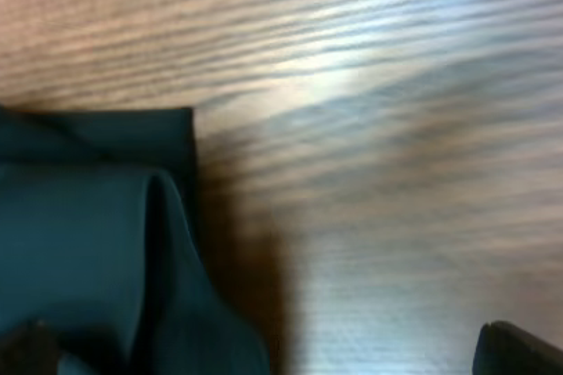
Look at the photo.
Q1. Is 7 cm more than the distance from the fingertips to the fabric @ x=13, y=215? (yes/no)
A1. no

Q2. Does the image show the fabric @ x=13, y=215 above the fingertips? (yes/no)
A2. yes

